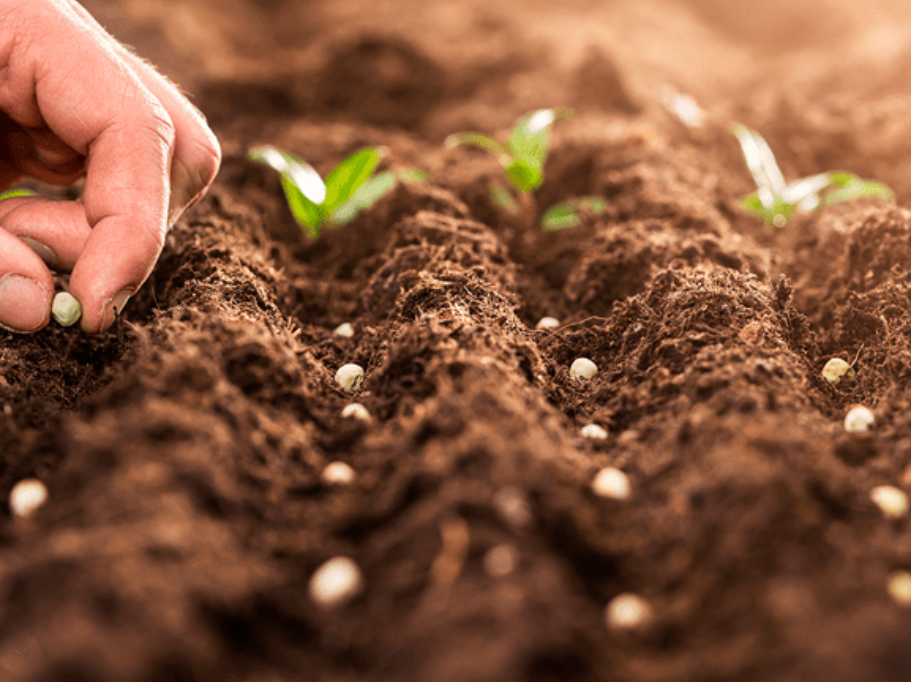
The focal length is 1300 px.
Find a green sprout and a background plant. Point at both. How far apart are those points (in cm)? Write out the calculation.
Green sprout: at (332, 188), depth ≈ 40.4 cm
Background plant: at (794, 193), depth ≈ 40.4 cm
Difference in the image plane ≈ 14.4 cm
Depth difference = 40.4 - 40.4 = 0.0 cm
Total distance = √(difference in the image plane² + depth difference²) = √(14.4² + 0.0²) = 14.4 cm
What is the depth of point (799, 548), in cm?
26.0
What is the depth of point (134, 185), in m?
0.330
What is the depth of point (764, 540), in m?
0.261
